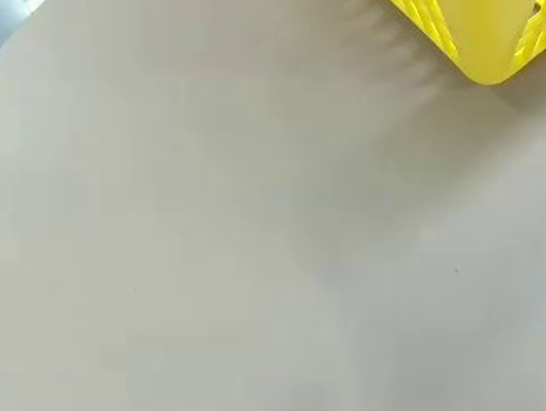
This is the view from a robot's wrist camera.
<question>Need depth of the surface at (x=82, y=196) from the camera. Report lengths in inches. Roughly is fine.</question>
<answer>about 12 in</answer>
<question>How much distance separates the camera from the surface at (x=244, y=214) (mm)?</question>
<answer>about 272 mm</answer>
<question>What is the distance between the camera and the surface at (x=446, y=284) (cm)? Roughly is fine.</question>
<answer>about 24 cm</answer>
